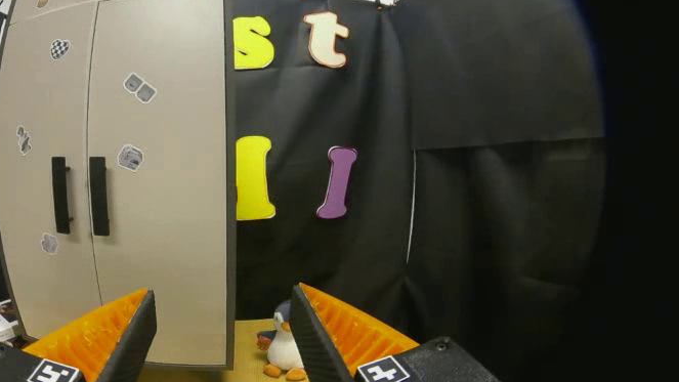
Locate a cabinet with one point.

(116, 153)

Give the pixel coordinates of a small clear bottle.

not in this picture

Point to the penguin, then give the depth in centimetres.

(285, 345), 66.5 cm

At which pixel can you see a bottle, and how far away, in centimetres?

not in view

Let me know the depth of the point at (250, 242).

101.2 cm

